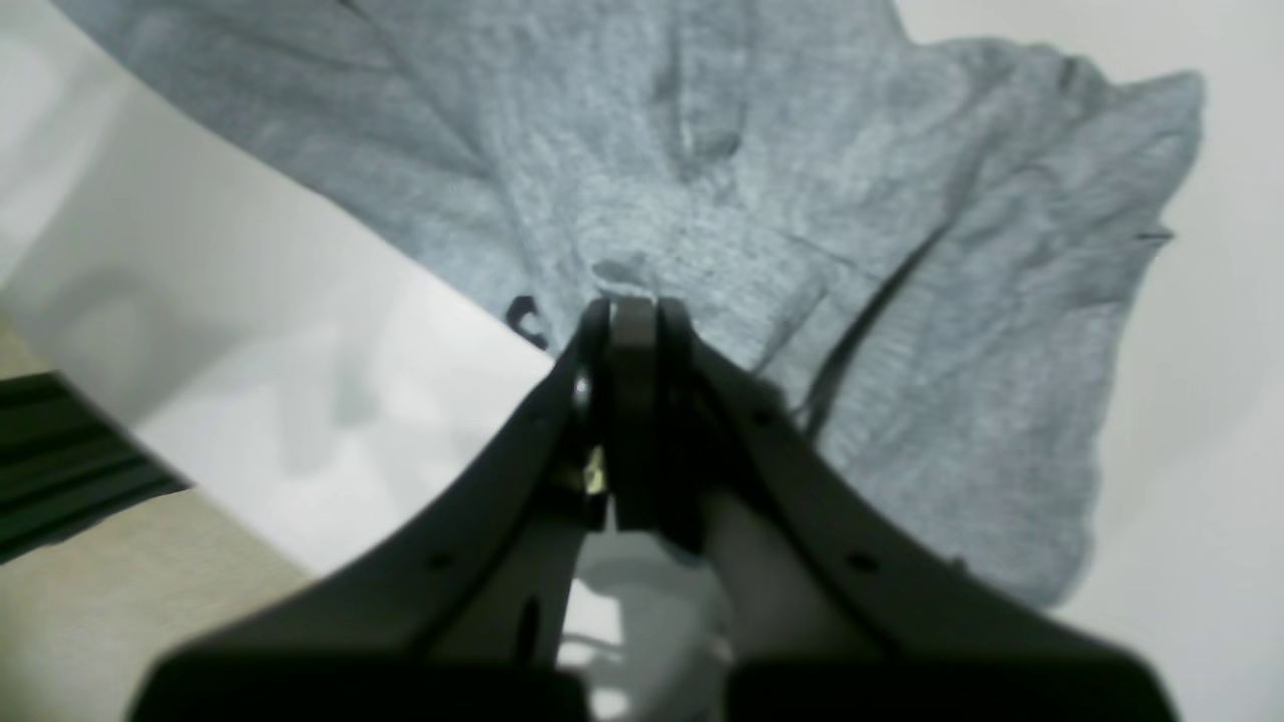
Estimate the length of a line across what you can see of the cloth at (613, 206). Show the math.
Physical size ≈ 38.3 cm
Edge pixels: (147, 83), (1116, 340)
Apparent size = sqrt((1116 - 147)^2 + (340 - 83)^2) = 1003 px
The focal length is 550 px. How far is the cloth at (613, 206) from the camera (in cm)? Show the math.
Depth = focal length * physical size / apparent size = 550 * 38.3 / 1003 = 21.0 cm
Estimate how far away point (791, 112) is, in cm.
20.2
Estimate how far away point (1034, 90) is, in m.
0.195
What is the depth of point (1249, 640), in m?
0.225
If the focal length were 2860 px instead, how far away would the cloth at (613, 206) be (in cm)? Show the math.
Depth = focal length * physical size / apparent size = 2860 * 38.3 / 1003 = 109.2 cm
